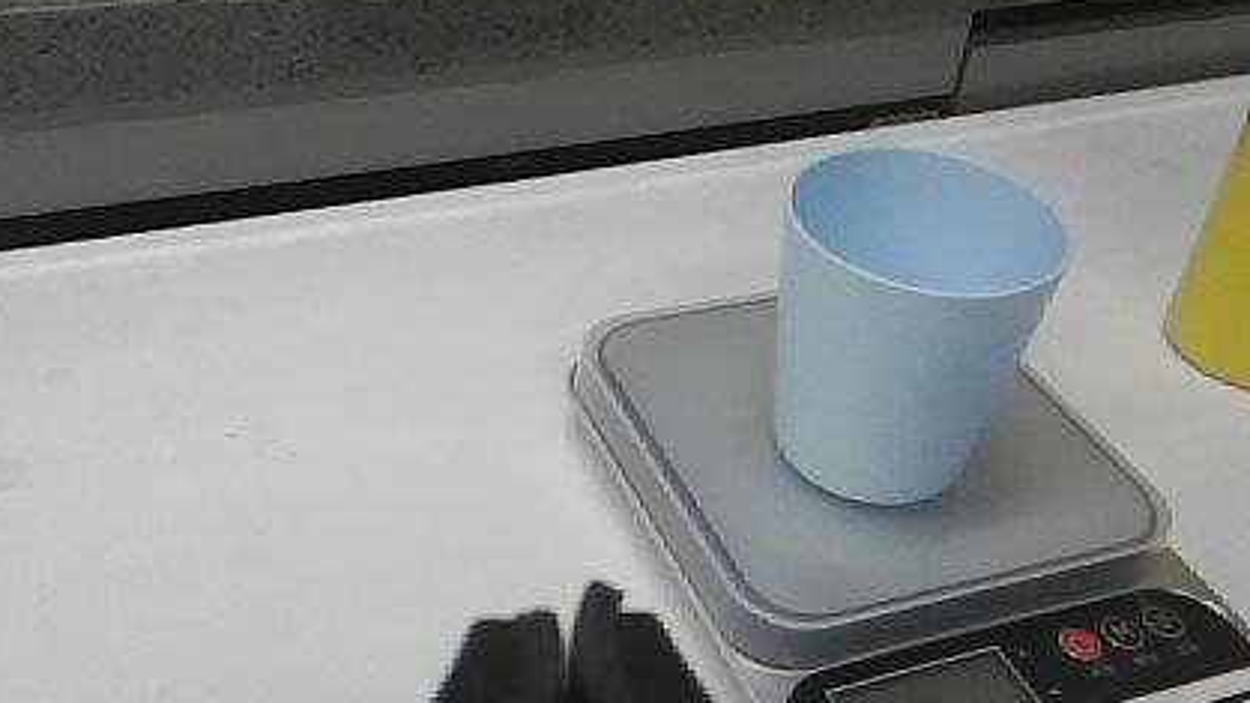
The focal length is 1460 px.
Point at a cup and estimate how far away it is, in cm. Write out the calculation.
Pixel: (961, 231)
Edges: (811, 476), (960, 159)
Size in the image = √((960 - 811)² + (476 - 159)²) = 350 px
Physical size ≈ 10.0 cm
Depth = focal length × physical size / size in the image = 1460 × 10.0 / 350 = 41.7 cm
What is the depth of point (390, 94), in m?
0.59
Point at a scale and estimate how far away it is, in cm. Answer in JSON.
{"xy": [988, 650], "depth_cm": 40.1}
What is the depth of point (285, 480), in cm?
46.9
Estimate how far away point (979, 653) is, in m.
0.40
